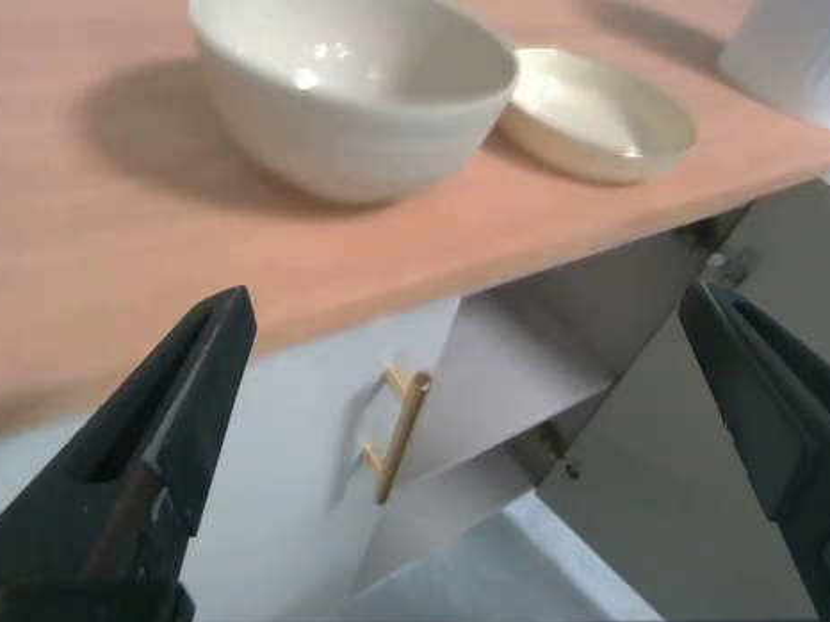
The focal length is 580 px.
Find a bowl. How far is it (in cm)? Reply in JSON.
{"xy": [387, 132], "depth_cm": 21.0}
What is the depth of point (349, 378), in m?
0.316
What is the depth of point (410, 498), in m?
0.879
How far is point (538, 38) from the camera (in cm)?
55.0
